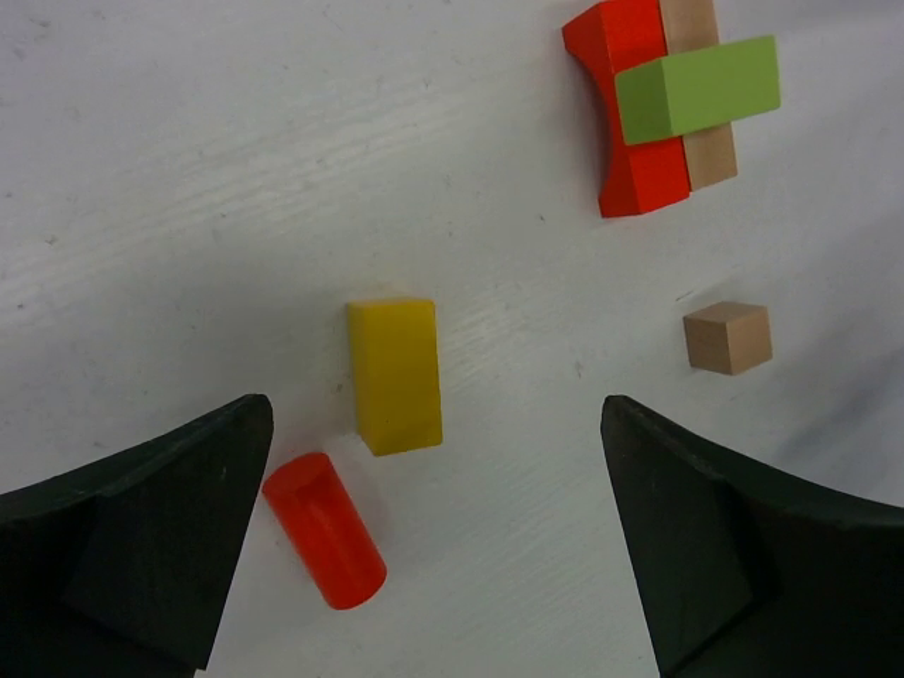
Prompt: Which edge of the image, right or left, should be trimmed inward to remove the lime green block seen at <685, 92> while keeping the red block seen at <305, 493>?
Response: right

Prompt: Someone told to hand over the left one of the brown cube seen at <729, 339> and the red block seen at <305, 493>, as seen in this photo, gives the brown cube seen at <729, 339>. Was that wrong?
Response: yes

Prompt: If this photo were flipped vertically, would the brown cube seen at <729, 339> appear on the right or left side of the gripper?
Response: right

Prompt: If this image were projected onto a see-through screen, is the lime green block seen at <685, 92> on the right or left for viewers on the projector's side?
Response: right

